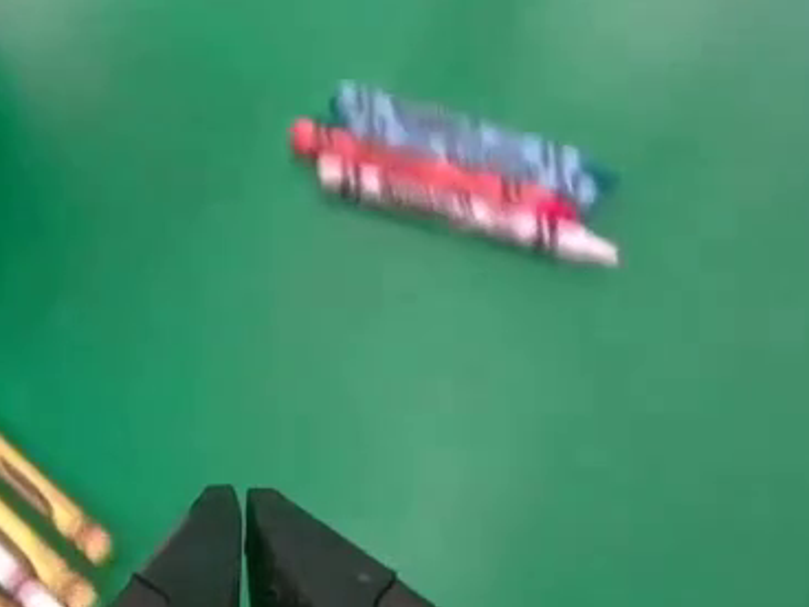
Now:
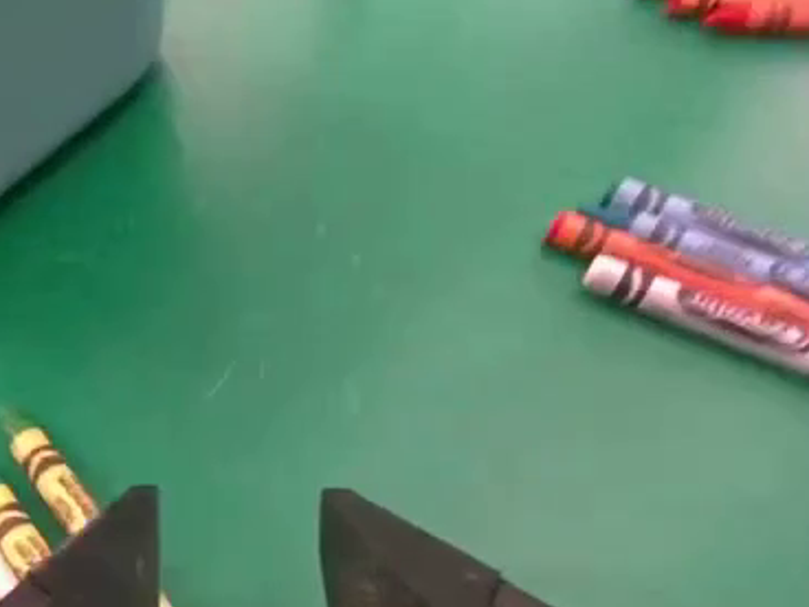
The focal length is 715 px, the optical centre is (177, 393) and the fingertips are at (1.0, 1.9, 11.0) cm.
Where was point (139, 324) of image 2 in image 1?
out of view
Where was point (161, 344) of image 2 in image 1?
[17, 293]
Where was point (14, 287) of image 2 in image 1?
out of view
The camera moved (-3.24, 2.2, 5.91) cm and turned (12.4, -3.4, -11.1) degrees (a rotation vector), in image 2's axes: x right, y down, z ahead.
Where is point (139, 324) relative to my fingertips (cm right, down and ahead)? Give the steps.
In image 1: out of view, so can't triangulate
Estimated depth ≈ 18.3 cm
Right of the camera = (x - centre x) · depth / focal length = (139 - 177) · 18.3 / 715 = -1.0 cm
Down from the camera = (y - centre y) · depth / focal length = (324 - 393) · 18.3 / 715 = -1.8 cm
Offset = (right, down, depth) - fingertips = (-1.0, -1.8, 18.3) - (1.0, 1.9, 11.0) = (-2.0, -3.7, 7.3) cm
Would closing now pinch that exact spot? no
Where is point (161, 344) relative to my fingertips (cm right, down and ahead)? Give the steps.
In image 1: (17, 293)
Lens distortion: small
Corrected for the turn = (17, 293) rotated by (-12.4, 3.4, 11.1) degrees = (69, 424)
Parallax in x = 69 - 161 = -92 px
Pixels from centre = 69 - 177 = -108 px
Depth = (focal length · move right - pixels from centre · move ahead) / parallax = (715 · (-3.24) - (-108) · 5.91) / (-92) = (-2316.6 - (-638.28)) / (-92) = -1678.32 / (-92) = 18.2 cm
Right of the camera = (x - centre x) · depth / focal length = (161 - 177) · 18.2 / 715 = -0.4 cm
Down from the camera = (y - centre y) · depth / focal length = (344 - 393) · 18.2 / 715 = -1.2 cm
Offset = (right, down, depth) - fingertips = (-0.4, -1.2, 18.2) - (1.0, 1.9, 11.0) = (-1.4, -3.1, 7.2) cm
Would closing now pinch that exact spot? no
